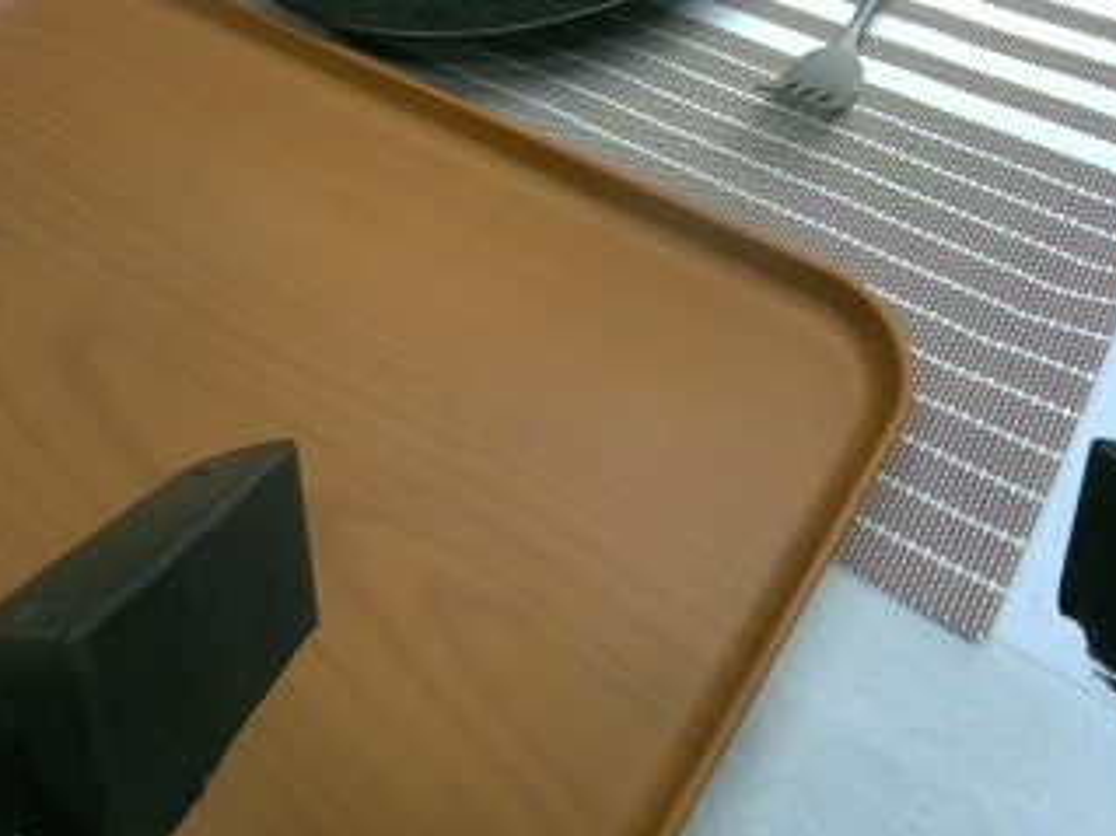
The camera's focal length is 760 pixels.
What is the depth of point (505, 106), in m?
0.25
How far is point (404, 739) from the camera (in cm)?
16.3
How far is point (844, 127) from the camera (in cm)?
23.9
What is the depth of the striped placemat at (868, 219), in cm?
24.0
